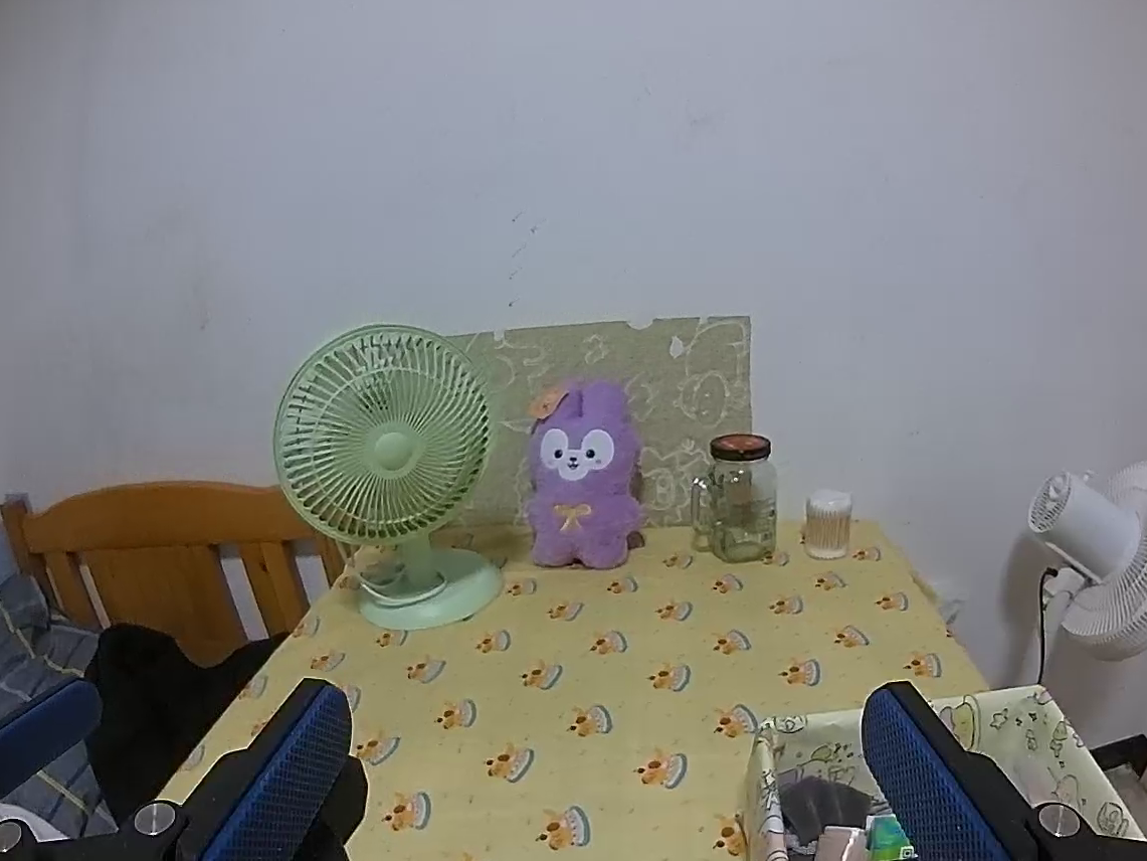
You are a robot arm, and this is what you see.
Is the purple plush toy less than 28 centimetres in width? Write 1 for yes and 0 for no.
1
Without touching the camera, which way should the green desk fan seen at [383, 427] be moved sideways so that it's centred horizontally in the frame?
Right.
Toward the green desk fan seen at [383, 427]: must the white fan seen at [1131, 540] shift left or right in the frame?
Left.
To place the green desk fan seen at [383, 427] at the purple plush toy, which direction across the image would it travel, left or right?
Right.
